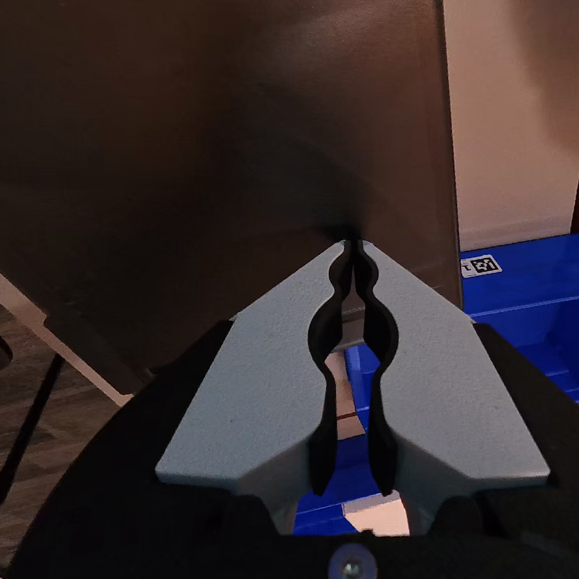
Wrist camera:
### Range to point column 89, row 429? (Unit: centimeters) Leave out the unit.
196

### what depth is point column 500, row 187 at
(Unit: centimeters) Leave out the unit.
37

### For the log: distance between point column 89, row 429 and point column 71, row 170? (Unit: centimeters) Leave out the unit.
208

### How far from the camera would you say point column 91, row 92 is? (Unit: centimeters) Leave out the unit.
12

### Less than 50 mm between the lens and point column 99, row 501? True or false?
false

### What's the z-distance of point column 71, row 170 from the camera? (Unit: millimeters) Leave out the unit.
132

